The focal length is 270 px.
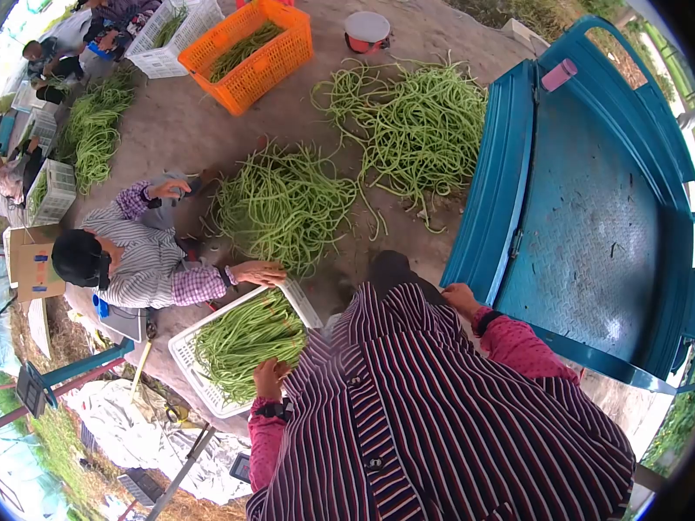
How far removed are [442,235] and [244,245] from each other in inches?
37.11

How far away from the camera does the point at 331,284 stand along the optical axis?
4.030 feet

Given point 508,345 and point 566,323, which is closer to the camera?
point 508,345

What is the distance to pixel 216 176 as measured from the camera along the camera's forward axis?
118.6 cm

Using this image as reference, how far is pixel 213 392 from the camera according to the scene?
1013 mm

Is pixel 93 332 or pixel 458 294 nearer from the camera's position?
pixel 458 294

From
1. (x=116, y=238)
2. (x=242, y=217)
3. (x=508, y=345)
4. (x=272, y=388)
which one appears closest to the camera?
(x=508, y=345)

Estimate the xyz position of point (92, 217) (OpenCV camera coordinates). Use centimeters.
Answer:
(-91.0, -14.9, 62.0)

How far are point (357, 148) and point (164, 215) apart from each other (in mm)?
959

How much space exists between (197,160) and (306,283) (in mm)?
883

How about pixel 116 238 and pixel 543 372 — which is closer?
pixel 543 372

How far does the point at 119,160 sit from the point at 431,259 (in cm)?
199.4

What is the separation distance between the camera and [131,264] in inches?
27.56

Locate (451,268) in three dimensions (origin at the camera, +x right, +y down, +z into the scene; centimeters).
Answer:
(39.0, 3.2, 94.5)

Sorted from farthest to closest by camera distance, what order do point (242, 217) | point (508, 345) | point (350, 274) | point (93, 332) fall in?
1. point (93, 332)
2. point (350, 274)
3. point (242, 217)
4. point (508, 345)

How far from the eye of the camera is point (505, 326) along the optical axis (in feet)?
1.296

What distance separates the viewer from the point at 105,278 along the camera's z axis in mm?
470

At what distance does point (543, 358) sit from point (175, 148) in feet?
5.714

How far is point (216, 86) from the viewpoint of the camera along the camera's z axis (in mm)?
867

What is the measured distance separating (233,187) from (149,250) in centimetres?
49.1

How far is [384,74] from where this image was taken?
1.183m

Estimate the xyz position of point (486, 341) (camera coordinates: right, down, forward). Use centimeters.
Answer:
(25.0, 14.4, 41.7)

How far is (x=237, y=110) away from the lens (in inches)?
44.39
